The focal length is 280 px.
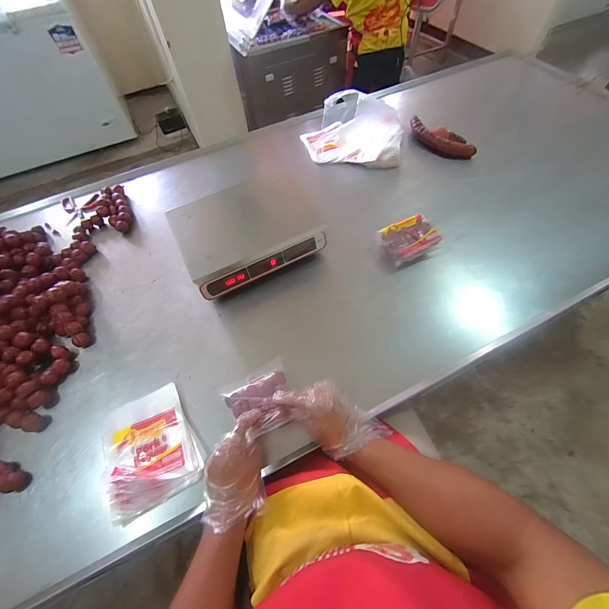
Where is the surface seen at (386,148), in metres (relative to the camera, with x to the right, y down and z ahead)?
(0.268, -0.509, 0.932)

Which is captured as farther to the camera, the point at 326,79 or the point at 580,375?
the point at 326,79

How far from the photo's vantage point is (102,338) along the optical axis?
2.276 ft

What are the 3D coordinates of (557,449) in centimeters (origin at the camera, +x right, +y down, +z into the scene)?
(111.3, 63.8, 125.5)

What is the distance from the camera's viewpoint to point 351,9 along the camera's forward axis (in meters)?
1.383

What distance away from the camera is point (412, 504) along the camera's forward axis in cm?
41.9

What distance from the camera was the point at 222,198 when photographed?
2.544 ft

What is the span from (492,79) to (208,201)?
1.438 meters

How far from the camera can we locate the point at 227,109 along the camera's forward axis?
1732 mm

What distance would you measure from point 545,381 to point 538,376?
0.142 ft

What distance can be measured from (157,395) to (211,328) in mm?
183

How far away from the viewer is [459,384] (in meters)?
1.321

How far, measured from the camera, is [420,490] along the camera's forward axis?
1.357 feet

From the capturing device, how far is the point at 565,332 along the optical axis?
1.346 metres

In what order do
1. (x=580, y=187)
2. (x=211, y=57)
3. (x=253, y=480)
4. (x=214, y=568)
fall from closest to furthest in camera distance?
(x=214, y=568), (x=253, y=480), (x=580, y=187), (x=211, y=57)

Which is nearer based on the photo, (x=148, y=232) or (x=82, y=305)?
(x=82, y=305)

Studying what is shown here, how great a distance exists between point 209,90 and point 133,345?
1.653 meters

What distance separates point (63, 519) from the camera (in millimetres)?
523

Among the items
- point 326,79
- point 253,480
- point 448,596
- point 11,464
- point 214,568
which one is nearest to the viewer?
point 448,596

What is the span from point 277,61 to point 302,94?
21.6 cm

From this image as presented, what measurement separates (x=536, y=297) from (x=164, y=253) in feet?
3.278

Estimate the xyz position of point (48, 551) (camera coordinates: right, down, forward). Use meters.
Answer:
(-0.454, 0.437, 0.505)

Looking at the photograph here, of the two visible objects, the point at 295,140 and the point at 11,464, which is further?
the point at 295,140
